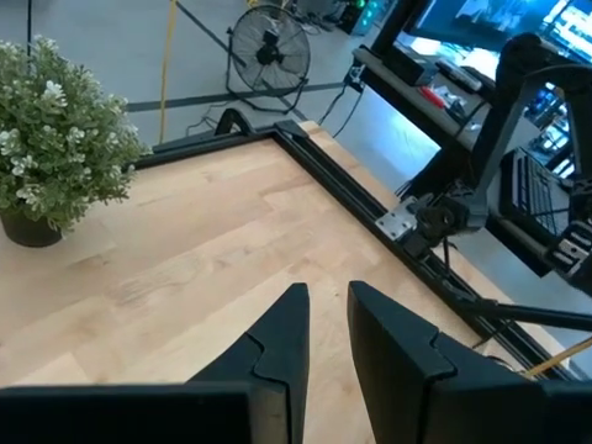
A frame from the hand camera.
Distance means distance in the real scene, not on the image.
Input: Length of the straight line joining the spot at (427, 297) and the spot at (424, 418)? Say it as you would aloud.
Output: seventy centimetres
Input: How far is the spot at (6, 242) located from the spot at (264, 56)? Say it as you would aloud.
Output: two hundred forty-one centimetres
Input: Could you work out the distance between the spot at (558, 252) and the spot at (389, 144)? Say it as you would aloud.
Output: two hundred eighty-three centimetres
